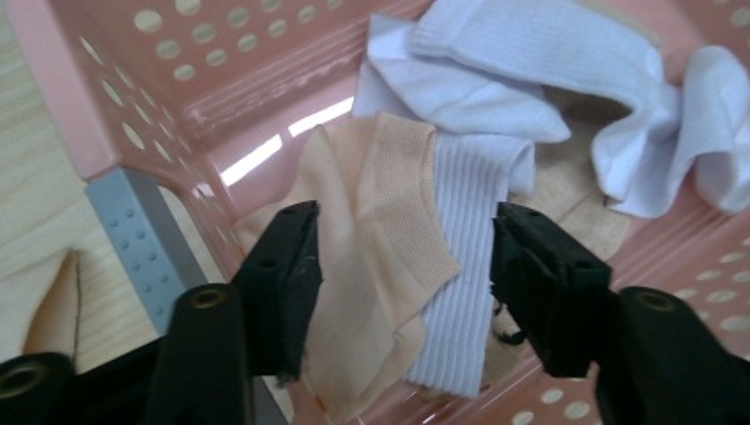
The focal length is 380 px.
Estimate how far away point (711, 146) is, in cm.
14.9
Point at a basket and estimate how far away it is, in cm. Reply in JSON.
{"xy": [191, 85], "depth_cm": 16.9}
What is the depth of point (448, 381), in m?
0.14
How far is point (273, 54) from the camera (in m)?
0.18
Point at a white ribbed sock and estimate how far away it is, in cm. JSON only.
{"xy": [542, 41], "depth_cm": 16.1}
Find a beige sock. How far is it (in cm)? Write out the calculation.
Position in the image: (390, 264)
Edge pixels: (313, 133), (415, 355)
Span in pixels = sqrt((415 - 313)^2 + (355 - 133)^2) = 244 px
Actual span ≈ 10.1 cm
Distance from the camera = focal length * actual span / span in pixels = 380 * 10.1 / 244 = 15.7 cm
